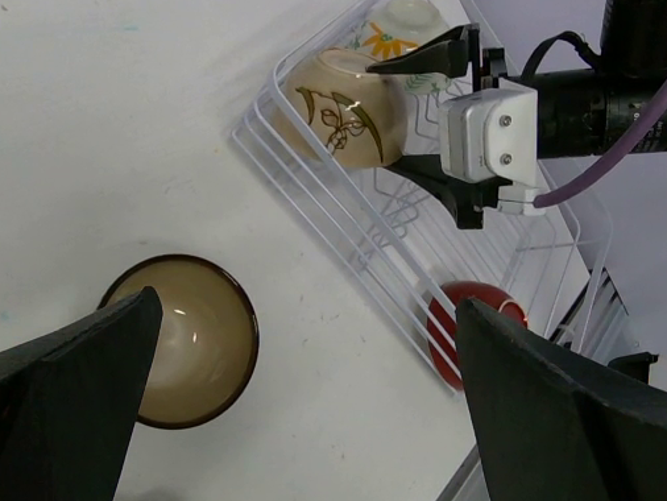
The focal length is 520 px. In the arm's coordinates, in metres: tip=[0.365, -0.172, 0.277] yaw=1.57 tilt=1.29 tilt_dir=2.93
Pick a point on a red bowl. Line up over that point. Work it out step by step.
Red bowl: pixel (458, 288)
Where the gripper would land: (90, 373)
Error right in the picture ≈ 0.331 m
Error up in the picture ≈ 0.105 m
Picture right, in the arm's axes = (cos(yaw), sin(yaw)) = (cos(1.57), sin(1.57)) = (0.001, 1.000)
Picture up, in the arm's axes = (-sin(yaw), cos(yaw)) = (-1.000, 0.001)
Move = error right × picture right + error up × picture up = 0.331 × (0.001, 1.000) + 0.105 × (-1.000, 0.001) = (-0.105, 0.331) m
Target = tip + move = (0.365, -0.172) + (-0.105, 0.331) = (0.260, 0.159) m
Length of the move = √((-0.105)² + 0.331²) = 0.347 m
Lined up already (within 0.02 m)? 0.347 ≥ 0.02, so no
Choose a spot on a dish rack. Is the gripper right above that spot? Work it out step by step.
Dish rack: pixel (378, 253)
Where the gripper would land: (90, 373)
Error right in the picture ≈ 0.263 m
Error up in the picture ≈ 0.140 m
Picture right, in the arm's axes = (cos(yaw), sin(yaw)) = (cos(1.57), sin(1.57)) = (0.001, 1.000)
Picture up, in the arm's axes = (-sin(yaw), cos(yaw)) = (-1.000, 0.001)
Move = error right × picture right + error up × picture up = 0.263 × (0.001, 1.000) + 0.140 × (-1.000, 0.001) = (-0.140, 0.263) m
Target = tip + move = (0.365, -0.172) + (-0.140, 0.263) = (0.225, 0.091) m
Length of the move = √((-0.140)² + 0.263²) = 0.298 m
Lined up (within 0.02 m)? 0.298 ≥ 0.02, so no
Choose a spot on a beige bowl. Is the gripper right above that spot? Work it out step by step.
Beige bowl: pixel (206, 352)
Where the gripper would land: (90, 373)
Error right in the picture ≈ 0.075 m
Error up in the picture ≈ 0.019 m
Picture right, in the arm's axes = (cos(yaw), sin(yaw)) = (cos(1.57), sin(1.57)) = (0.001, 1.000)
Picture up, in the arm's axes = (-sin(yaw), cos(yaw)) = (-1.000, 0.001)
Move = error right × picture right + error up × picture up = 0.075 × (0.001, 1.000) + 0.019 × (-1.000, 0.001) = (-0.019, 0.075) m
Target = tip + move = (0.365, -0.172) + (-0.019, 0.075) = (0.346, -0.097) m
Length of the move = √((-0.019)² + 0.075²) = 0.077 m
Lined up (within 0.02 m)? 0.077 ≥ 0.02, so no
